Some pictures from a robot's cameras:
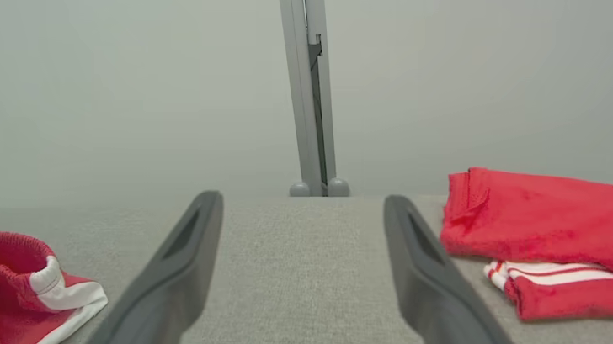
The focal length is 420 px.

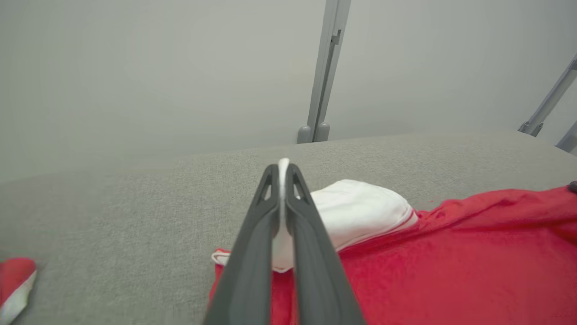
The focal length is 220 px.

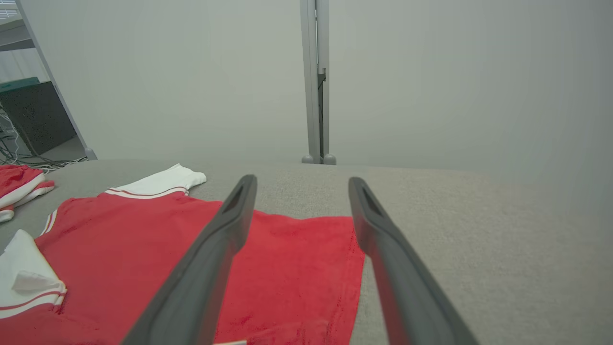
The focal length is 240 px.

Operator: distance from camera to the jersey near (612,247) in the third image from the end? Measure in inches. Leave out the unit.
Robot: 10.9
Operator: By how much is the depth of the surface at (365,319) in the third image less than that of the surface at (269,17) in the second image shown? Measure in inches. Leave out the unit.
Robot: 10.8
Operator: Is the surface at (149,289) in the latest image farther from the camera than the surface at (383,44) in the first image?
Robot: No
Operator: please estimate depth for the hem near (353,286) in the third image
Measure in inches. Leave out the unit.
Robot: 8.2
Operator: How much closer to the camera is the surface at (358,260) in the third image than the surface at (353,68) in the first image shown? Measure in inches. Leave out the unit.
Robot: 16.8
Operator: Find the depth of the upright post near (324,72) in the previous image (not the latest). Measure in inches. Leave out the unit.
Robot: 22.5
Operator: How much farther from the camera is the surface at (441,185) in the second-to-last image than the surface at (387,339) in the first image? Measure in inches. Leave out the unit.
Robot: 1.6
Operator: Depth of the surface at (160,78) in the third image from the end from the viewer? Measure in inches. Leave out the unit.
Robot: 27.9
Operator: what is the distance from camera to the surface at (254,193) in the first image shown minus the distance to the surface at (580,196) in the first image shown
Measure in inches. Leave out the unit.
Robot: 17.2
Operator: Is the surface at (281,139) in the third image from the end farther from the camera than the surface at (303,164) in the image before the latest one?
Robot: Yes
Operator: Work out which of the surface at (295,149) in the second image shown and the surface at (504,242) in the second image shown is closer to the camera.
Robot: surface at (504,242) in the second image shown
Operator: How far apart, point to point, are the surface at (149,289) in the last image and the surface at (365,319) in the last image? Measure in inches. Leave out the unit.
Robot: 7.9
